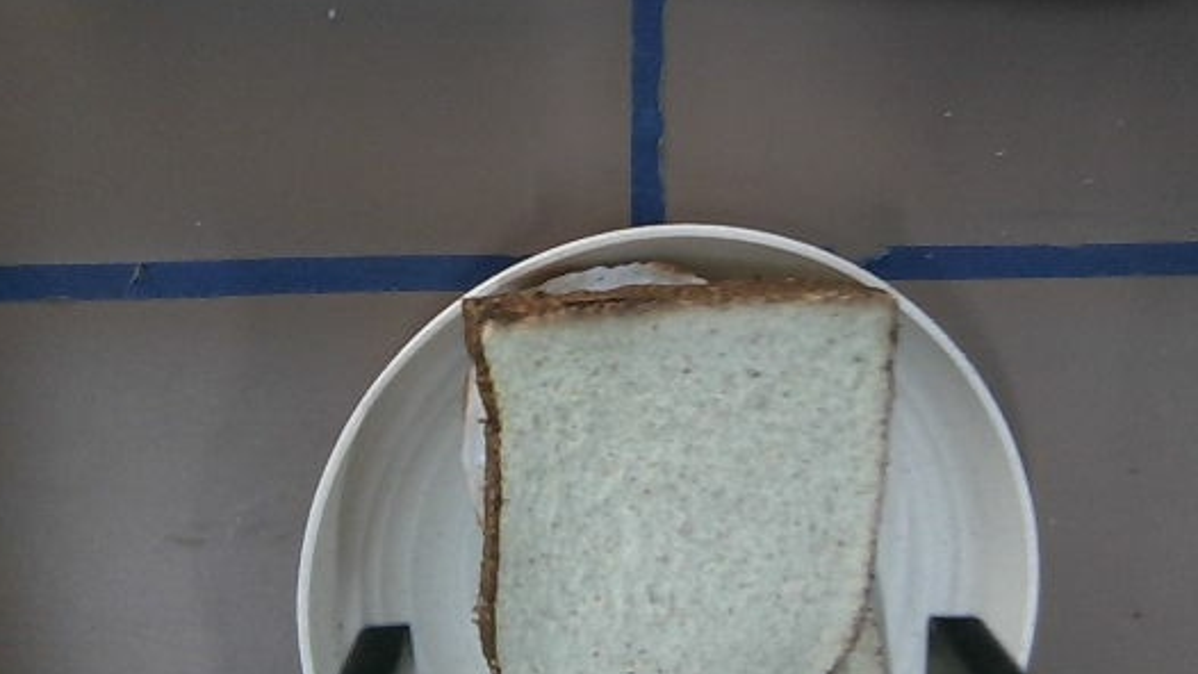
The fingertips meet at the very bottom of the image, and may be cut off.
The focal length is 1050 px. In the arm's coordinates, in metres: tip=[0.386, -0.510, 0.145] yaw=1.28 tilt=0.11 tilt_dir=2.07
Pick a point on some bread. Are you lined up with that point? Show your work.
Bread: at (675, 533)
Spot straight below the gripper: (610, 522)
Gap right in the picture ≈ 0.016 m
Gap up in the picture ≈ -0.004 m
Picture right, in the arm's axes = (cos(yaw), sin(yaw)) = (cos(1.28), sin(1.28)) = (0.287, 0.958)
Picture up, in the arm's axes = (-sin(yaw), cos(yaw)) = (-0.958, 0.287)
Move = gap right × picture right + gap up × picture up = 0.016 × (0.287, 0.958) + (-0.004) × (-0.958, 0.287) = (0.008, 0.014) m
Target = tip + move = (0.386, -0.510) + (0.008, 0.014) = (0.394, -0.496) m
Length of the move = √(0.008² + 0.014²) = 0.016 m
Lined up (within 0.02 m)? 0.016 < 0.02, so yes
